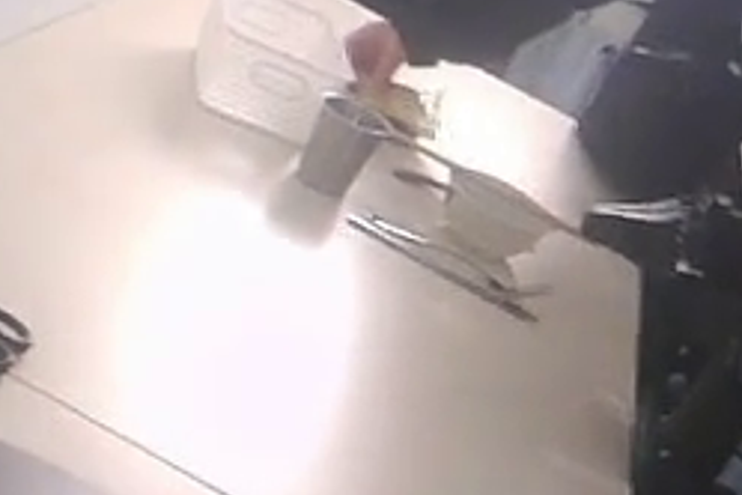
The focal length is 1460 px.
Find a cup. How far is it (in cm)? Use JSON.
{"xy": [350, 129], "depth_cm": 122.4}
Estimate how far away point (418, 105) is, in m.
1.522
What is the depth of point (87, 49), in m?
1.271
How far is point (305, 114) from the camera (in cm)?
127.8
